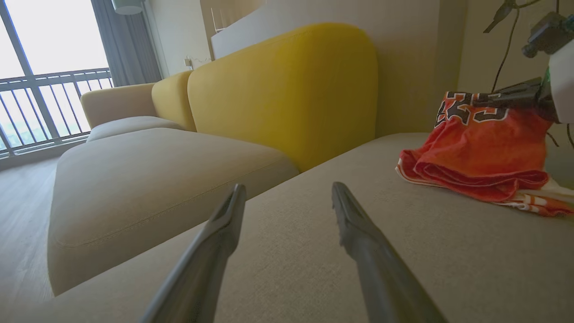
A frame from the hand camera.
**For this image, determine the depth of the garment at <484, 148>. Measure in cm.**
27.5 centimetres or so.

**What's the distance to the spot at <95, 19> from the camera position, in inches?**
91.2 inches.

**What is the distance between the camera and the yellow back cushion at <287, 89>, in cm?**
That's 58.9 centimetres.

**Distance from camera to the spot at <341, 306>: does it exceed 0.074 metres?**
Yes.

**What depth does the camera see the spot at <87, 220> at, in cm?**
38.4 centimetres or so.

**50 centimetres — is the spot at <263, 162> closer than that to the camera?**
No.

